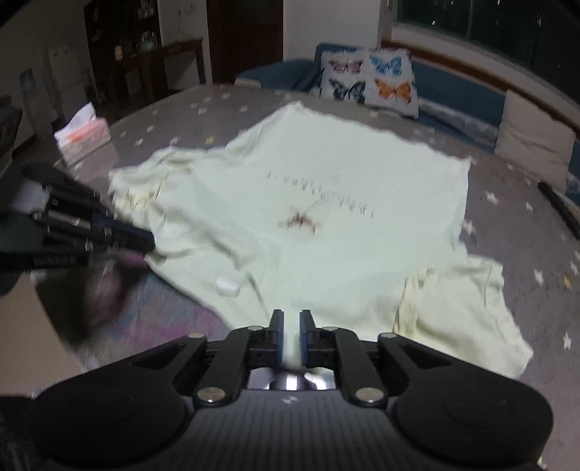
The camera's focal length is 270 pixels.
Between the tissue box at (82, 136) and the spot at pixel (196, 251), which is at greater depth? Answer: the tissue box at (82, 136)
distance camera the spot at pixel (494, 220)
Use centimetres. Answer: approximately 30.0 cm
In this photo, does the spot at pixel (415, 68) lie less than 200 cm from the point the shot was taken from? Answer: yes
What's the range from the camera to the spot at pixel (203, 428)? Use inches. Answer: approximately 1.7 in
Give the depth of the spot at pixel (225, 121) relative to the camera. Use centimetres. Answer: approximately 48.0 cm
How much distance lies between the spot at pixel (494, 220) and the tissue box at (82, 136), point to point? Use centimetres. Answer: approximately 75.9 cm
